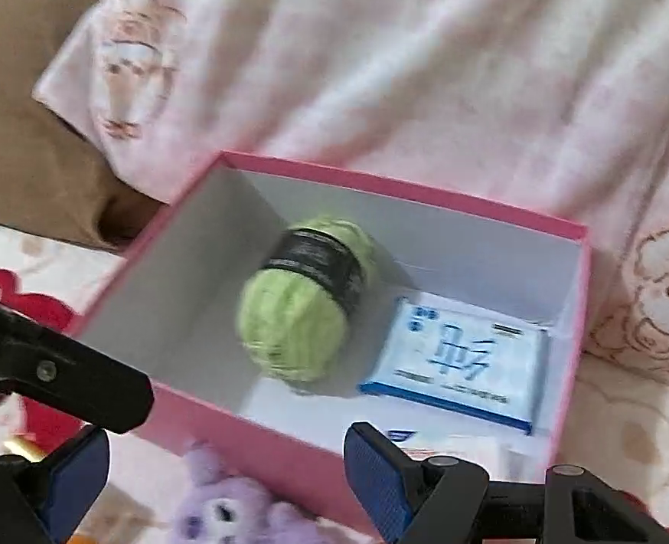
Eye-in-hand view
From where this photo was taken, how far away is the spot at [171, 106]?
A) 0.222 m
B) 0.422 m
B) 0.422 m
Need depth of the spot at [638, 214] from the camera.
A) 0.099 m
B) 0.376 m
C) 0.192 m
B) 0.376 m
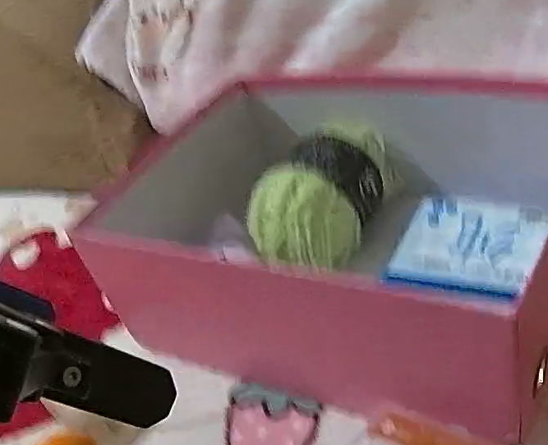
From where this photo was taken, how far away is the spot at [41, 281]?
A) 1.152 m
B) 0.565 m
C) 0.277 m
B) 0.565 m
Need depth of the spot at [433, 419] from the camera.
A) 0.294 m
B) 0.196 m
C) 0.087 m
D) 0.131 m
A) 0.294 m
